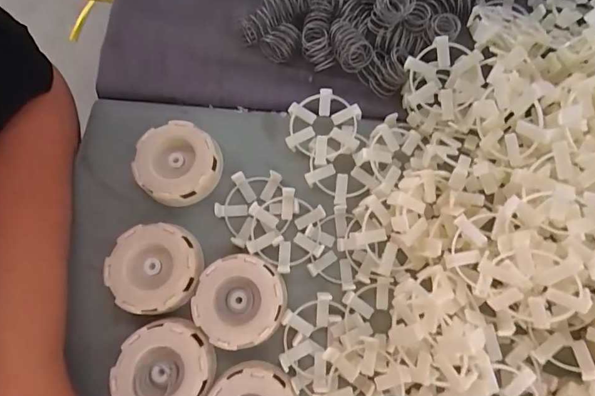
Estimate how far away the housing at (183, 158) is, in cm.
29.8
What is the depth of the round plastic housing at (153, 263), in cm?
27.7
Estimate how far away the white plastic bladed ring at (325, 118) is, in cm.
30.3
